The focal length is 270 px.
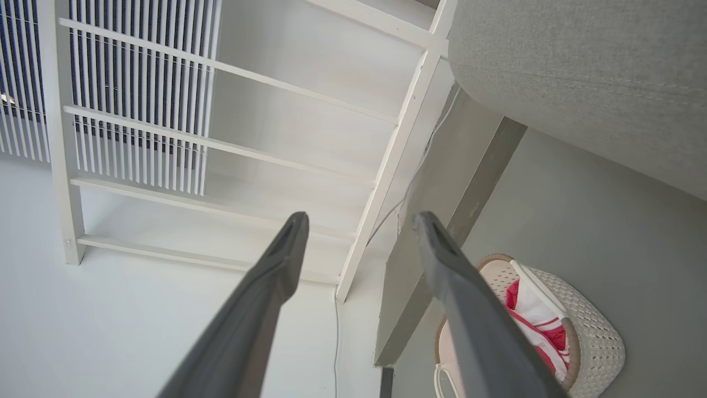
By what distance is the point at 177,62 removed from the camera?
0.652 m

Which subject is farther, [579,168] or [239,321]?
[579,168]

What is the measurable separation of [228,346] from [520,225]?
65.4 cm

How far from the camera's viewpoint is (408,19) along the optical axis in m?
0.827

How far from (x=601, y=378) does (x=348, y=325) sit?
76.8 centimetres

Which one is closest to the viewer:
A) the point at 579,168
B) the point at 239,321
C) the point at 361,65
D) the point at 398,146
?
the point at 239,321

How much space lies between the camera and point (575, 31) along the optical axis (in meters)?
0.179

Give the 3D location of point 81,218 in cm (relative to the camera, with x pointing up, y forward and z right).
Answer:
(-6.5, 78.4, -82.8)

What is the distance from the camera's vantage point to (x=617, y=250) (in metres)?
0.394

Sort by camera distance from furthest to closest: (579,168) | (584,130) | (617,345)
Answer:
(579,168) → (617,345) → (584,130)

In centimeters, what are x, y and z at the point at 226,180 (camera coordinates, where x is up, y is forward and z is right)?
(6.2, 99.9, -47.2)

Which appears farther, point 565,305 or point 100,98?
point 100,98

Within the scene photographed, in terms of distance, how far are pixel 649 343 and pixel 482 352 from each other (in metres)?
0.478

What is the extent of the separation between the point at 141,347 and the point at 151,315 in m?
0.094

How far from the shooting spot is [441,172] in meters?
0.821

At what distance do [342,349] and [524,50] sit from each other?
98.8cm

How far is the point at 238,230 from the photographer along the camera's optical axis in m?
0.952

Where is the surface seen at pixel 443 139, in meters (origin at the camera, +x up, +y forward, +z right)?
(0.184, 0.854, 0.284)

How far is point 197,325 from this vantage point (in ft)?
2.756

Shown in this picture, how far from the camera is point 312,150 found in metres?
1.004

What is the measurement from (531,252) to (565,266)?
0.080 meters

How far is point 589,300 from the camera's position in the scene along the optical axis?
1.358 feet

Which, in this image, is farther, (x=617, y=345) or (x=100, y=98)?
(x=100, y=98)
